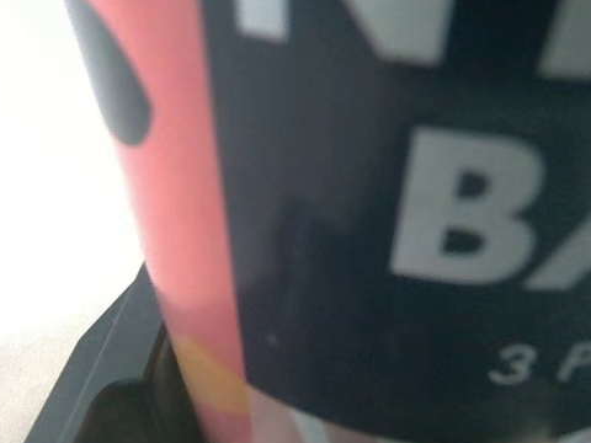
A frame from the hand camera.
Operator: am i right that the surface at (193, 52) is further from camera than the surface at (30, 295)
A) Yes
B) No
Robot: B)
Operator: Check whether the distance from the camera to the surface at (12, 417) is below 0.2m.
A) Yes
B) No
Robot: A)
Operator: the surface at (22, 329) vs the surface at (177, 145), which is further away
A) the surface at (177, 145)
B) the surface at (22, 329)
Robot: B)
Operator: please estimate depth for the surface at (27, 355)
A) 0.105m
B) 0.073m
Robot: A)
